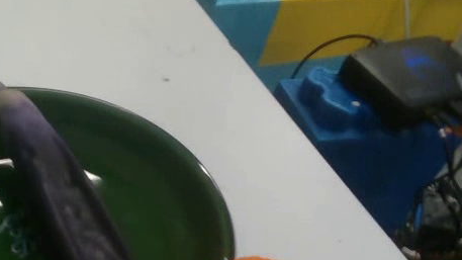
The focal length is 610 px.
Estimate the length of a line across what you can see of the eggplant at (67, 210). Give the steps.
True span: about 3.8 cm
Opposite edges: (36, 223), (99, 197)
Span in the image = sqrt((99 - 36)^2 + (223 - 197)^2) = 68 px
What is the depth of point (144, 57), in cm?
52.6
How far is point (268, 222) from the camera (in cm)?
42.3
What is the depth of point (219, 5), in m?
1.161
